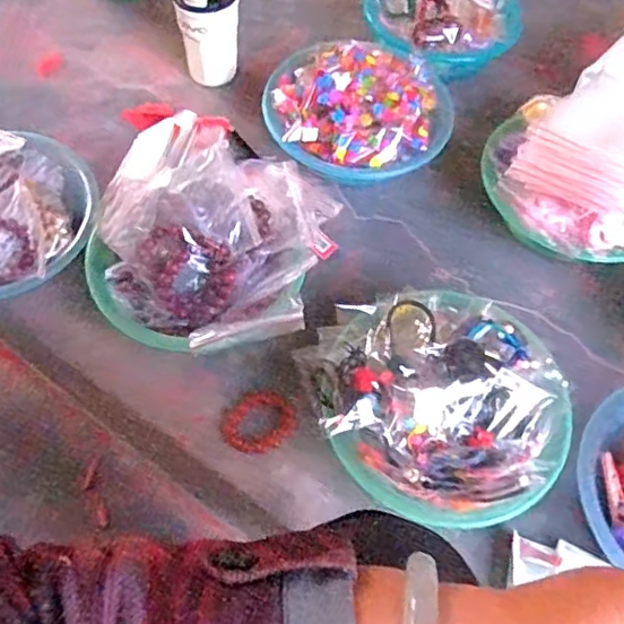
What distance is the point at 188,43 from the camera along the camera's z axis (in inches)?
35.47

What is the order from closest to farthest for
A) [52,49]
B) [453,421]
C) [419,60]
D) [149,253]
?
[453,421] < [149,253] < [419,60] < [52,49]

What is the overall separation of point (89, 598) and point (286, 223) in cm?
49.0

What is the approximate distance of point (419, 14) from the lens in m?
0.94

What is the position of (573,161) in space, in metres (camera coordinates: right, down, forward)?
(0.302, -0.175, 0.769)

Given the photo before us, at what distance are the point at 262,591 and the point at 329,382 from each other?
364 millimetres

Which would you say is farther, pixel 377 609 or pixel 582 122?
pixel 582 122

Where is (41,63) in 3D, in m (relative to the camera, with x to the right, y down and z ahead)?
(-0.397, -0.364, 0.937)

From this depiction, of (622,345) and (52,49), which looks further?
(52,49)

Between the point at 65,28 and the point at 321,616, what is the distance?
964 mm

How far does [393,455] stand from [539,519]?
0.598 ft

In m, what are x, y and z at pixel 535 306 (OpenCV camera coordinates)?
(0.261, -0.006, 0.777)

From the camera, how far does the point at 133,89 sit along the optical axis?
932 millimetres

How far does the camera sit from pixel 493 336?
64.5 centimetres

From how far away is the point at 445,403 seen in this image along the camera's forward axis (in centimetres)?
60.8

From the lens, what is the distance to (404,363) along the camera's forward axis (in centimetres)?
63.7

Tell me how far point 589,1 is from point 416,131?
17.54 inches

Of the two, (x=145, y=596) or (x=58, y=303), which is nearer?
(x=145, y=596)

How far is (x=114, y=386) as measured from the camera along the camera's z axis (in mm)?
736

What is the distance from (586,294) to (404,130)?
294 mm

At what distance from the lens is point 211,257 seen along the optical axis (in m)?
0.67

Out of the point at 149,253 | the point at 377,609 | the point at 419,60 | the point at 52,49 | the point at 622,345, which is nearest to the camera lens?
the point at 377,609

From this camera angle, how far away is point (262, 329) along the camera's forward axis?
0.64 m
